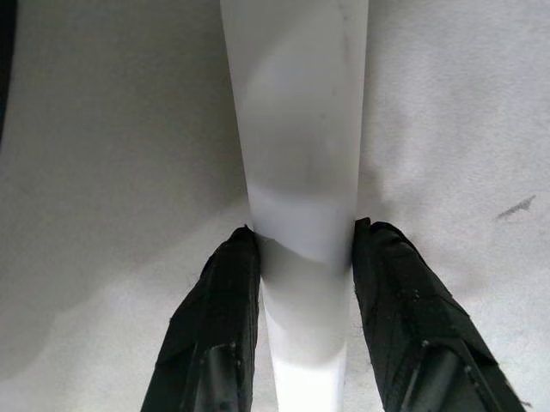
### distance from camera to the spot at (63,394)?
6.1 in

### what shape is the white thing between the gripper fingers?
it's a long, straight bar that looks like a pole.

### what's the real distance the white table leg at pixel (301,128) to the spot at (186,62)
1.4 in

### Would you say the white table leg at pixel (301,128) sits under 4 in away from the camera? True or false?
true

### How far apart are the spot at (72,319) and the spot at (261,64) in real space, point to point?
4.9 in

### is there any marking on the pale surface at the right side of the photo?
yes, there's a small dark grey smudge or scuff on it.

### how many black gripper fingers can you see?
there are two black gripper fingers.

